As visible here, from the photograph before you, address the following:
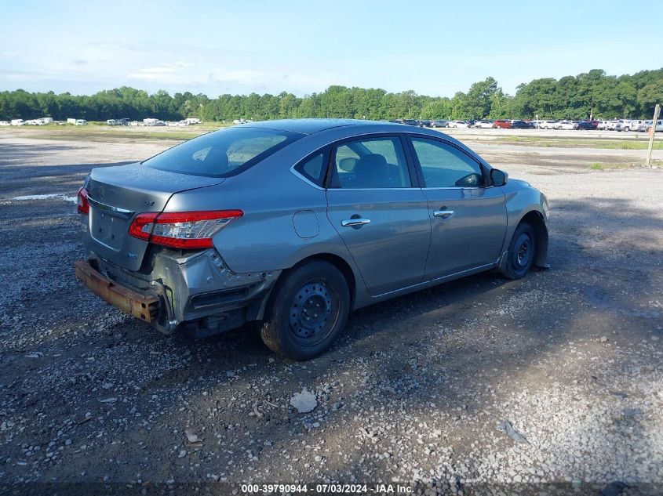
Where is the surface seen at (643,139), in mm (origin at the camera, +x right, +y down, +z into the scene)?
(27377, -9561, 45969)

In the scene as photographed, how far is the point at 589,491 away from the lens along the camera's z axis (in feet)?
8.59

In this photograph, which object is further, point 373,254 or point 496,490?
point 373,254

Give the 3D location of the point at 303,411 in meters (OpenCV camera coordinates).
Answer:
(-0.18, 1.03, 3.28)

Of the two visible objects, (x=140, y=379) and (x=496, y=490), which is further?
(x=140, y=379)

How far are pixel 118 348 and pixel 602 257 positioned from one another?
5942 mm

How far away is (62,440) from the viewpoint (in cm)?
296

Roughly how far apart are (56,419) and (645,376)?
3.95 m

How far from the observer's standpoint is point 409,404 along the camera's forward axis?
336cm

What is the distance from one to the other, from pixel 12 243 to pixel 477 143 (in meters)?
34.4

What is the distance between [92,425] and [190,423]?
565 millimetres

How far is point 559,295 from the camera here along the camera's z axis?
5.41 m

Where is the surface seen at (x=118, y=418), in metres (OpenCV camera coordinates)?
(-1.29, 1.04, 3.18)

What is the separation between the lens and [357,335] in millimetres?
4402

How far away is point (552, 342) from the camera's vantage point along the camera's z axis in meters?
4.30

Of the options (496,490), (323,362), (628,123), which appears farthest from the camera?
(628,123)

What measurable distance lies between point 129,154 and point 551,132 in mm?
59668

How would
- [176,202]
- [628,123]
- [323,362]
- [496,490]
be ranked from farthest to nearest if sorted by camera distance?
[628,123]
[323,362]
[176,202]
[496,490]

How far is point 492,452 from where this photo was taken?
114 inches

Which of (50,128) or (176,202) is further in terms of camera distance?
(50,128)

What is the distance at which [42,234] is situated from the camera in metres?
7.66

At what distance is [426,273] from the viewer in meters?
4.67

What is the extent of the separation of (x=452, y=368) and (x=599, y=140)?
46358 mm
